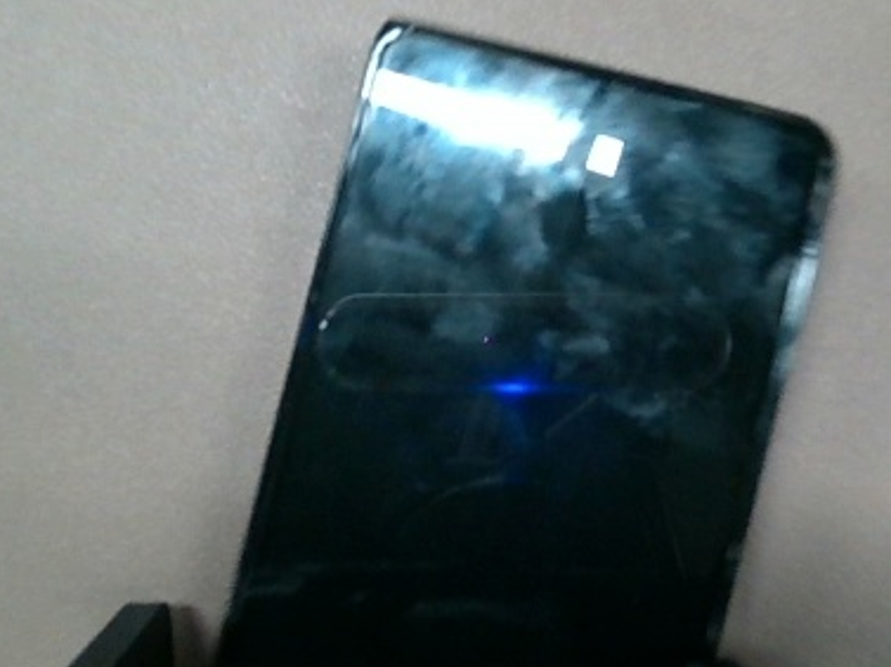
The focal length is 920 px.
required lateral move for the slim black slab phone at pixel [528, 436] = right
